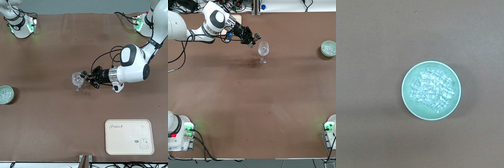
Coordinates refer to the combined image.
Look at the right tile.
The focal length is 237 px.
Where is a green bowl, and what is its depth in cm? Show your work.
Position in the image: (429, 90)
Opposite edges: (401, 91), (461, 91)
Apparent span = 461 - 401 = 60 px
Physical span ~ 13.9 cm
Depth = focal length * physical span / apparent span = 237 * 13.9 / 60 = 54.9 cm
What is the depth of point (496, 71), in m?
0.575
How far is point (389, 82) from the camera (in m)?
0.588
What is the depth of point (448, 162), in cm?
61.4
